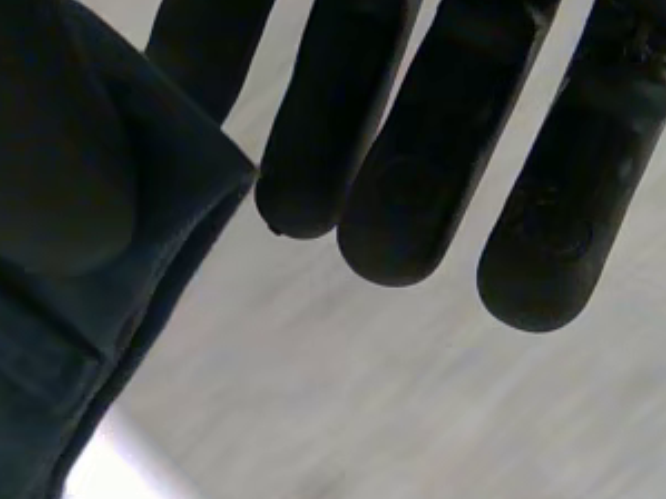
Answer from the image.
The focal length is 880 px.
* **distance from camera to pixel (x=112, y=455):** 0.570 m
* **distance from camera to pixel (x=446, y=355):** 0.549 m
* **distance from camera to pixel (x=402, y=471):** 0.547 m
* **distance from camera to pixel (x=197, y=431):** 0.585 m
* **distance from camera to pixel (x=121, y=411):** 0.601 m
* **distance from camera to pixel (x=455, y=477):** 0.538 m
